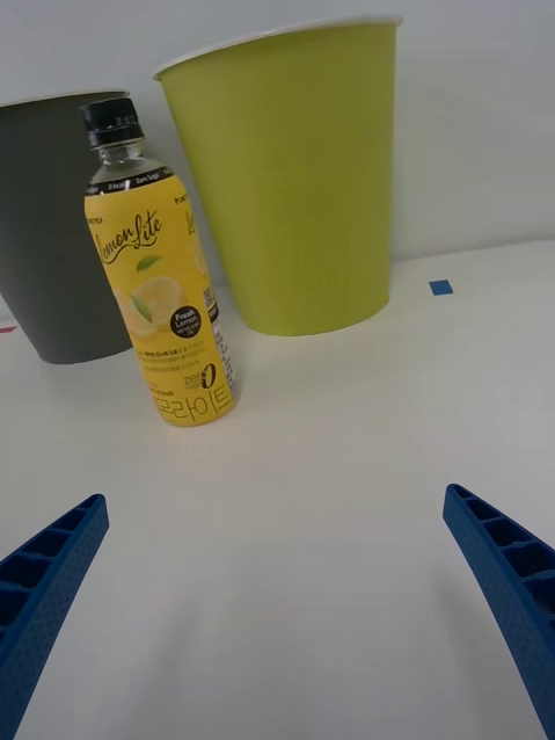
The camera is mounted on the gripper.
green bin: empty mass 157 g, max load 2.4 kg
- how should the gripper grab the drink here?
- Around the middle, gentle squeeze, keep upright
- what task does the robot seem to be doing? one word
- Grasping
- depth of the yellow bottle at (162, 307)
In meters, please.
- roughly 0.282 metres
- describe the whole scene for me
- A yellow Lemon Lite bottle with a black cap stands on a white surface, next to a lime green bin and a dark grey one. Small blue and red marks are visible on the surface, with a pale wall behind. Two blue gripper fingers come in from the lower left and right.
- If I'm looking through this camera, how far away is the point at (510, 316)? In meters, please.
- roughly 0.386 metres
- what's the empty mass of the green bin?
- 157 g
